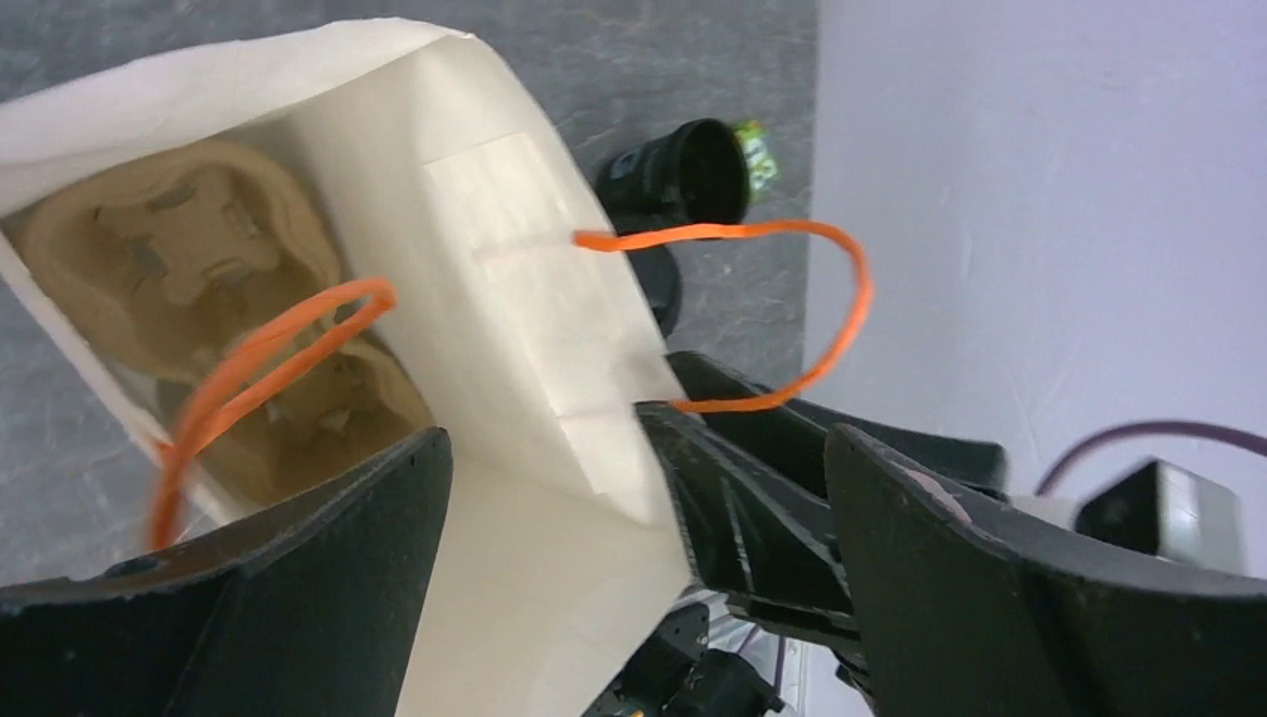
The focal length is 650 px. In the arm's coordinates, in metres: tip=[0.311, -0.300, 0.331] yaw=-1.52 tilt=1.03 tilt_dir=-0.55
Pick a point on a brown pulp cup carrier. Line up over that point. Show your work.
Brown pulp cup carrier: at (178, 247)
Going straight down, the gripper lands at: (269, 356)
Gap right in the picture ≈ -0.047 m
Gap up in the picture ≈ 0.060 m
Picture right, in the arm's axes = (cos(yaw), sin(yaw)) = (cos(-1.52), sin(-1.52)) = (0.051, -0.999)
Picture up, in the arm's axes = (-sin(yaw), cos(yaw)) = (0.999, 0.051)
Move = gap right · picture right + gap up · picture up = -0.047 · (0.051, -0.999) + 0.060 · (0.999, 0.051) = (0.058, 0.050) m
Goal = tip + move = (0.311, -0.300) + (0.058, 0.050) = (0.369, -0.250) m
Length of the move = √(0.058² + 0.050²) = 0.077 m
Already lined up (within 0.02 m)? 0.077 ≥ 0.02, so no
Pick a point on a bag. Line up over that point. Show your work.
Bag: at (547, 559)
Going straight down, the gripper lands at: (269, 356)
Gap right in the picture ≈ 0.052 m
Gap up in the picture ≈ -0.077 m
Picture right, in the arm's axes = (cos(yaw), sin(yaw)) = (cos(-1.52), sin(-1.52)) = (0.051, -0.999)
Picture up, in the arm's axes = (-sin(yaw), cos(yaw)) = (0.999, 0.051)
Move = gap right · picture right + gap up · picture up = 0.052 · (0.051, -0.999) + (-0.077) · (0.999, 0.051) = (-0.074, -0.056) m
Goal = tip + move = (0.311, -0.300) + (-0.074, -0.056) = (0.237, -0.356) m
Length of the move = √((-0.074)² + (-0.056)²) = 0.093 m
Already lined up (within 0.02 m)? 0.093 ≥ 0.02, so no
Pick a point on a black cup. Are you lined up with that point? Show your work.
Black cup: at (674, 179)
Going straight down, the gripper lands at: (269, 356)
Gap right in the picture ≈ 0.234 m
Gap up in the picture ≈ 0.115 m
Picture right, in the arm's axes = (cos(yaw), sin(yaw)) = (cos(-1.52), sin(-1.52)) = (0.051, -0.999)
Picture up, in the arm's axes = (-sin(yaw), cos(yaw)) = (0.999, 0.051)
Move = gap right · picture right + gap up · picture up = 0.234 · (0.051, -0.999) + 0.115 · (0.999, 0.051) = (0.127, -0.228) m
Goal = tip + move = (0.311, -0.300) + (0.127, -0.228) = (0.438, -0.528) m
Length of the move = √(0.127² + (-0.228)²) = 0.261 m
Lined up (within 0.02 m)? 0.261 ≥ 0.02, so no
